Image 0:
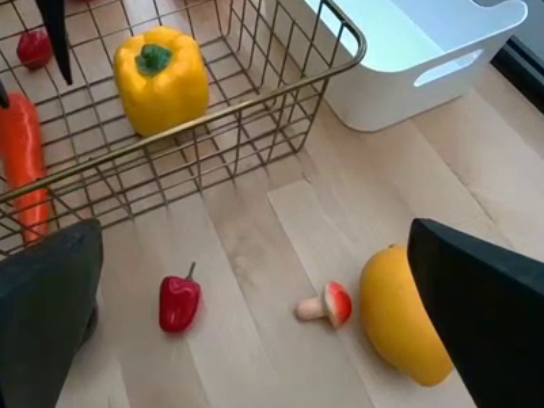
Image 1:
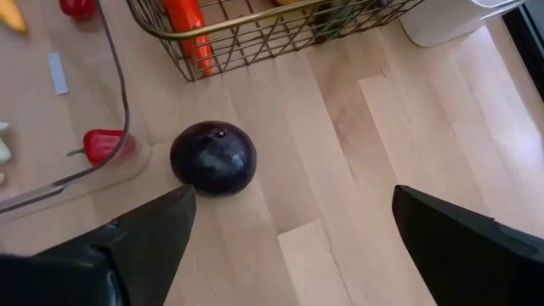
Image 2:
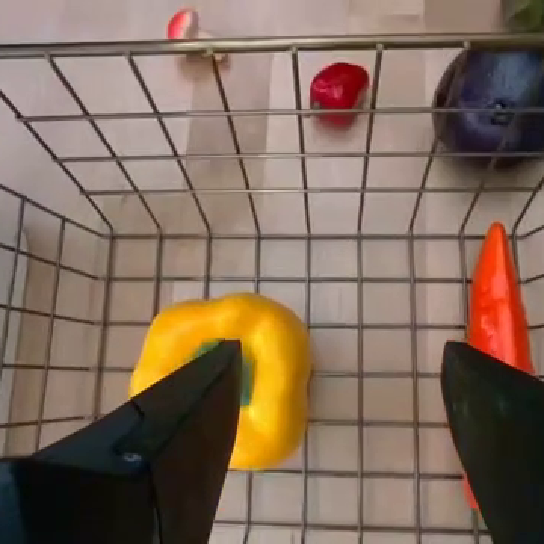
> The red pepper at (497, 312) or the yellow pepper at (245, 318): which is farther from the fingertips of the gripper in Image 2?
the red pepper
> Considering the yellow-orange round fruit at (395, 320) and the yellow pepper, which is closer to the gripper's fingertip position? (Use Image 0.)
the yellow-orange round fruit
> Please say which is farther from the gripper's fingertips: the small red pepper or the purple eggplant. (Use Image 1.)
the small red pepper
